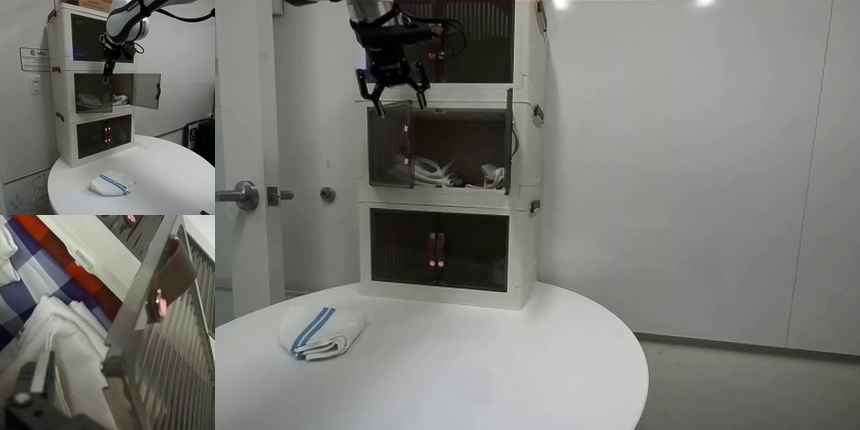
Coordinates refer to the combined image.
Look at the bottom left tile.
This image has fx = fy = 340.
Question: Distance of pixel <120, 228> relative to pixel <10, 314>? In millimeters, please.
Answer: Just about 168mm.

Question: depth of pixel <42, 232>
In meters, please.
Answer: Pixel <42, 232> sits about 0.341m away.

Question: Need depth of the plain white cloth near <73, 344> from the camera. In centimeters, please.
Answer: It's roughly 34.1cm from the lens.

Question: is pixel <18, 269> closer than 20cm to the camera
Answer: no

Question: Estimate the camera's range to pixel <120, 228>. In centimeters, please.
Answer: It's about 41.6cm away.

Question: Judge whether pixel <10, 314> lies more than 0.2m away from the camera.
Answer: yes

